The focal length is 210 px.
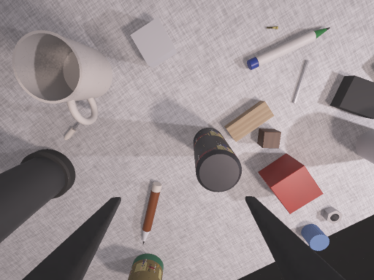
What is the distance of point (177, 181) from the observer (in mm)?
382

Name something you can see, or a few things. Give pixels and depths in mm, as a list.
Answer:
- can (214,161): 229 mm
- block (249,120): 332 mm
- marker (151,209): 378 mm
- cube (269,138): 332 mm
- mug (60,71): 323 mm
- plug (71,132): 350 mm

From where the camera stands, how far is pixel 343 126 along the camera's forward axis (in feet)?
1.16

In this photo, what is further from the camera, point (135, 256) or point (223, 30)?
point (135, 256)

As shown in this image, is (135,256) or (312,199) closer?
(312,199)

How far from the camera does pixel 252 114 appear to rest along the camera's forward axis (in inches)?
12.95

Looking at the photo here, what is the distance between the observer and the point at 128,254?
424mm

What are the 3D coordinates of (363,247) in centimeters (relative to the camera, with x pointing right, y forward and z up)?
(117.7, 137.2, -71.6)

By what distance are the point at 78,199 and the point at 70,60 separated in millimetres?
250

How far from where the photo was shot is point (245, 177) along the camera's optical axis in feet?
1.24

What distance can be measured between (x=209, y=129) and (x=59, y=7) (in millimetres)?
294

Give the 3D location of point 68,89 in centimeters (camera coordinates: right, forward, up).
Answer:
(-18.9, 32.8, 8.1)

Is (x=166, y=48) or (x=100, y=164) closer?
(x=166, y=48)

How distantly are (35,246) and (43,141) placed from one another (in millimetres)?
227

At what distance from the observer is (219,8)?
1.016 feet

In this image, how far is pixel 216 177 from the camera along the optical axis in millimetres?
234

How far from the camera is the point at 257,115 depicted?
0.33m

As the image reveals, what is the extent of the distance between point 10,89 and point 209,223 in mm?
421
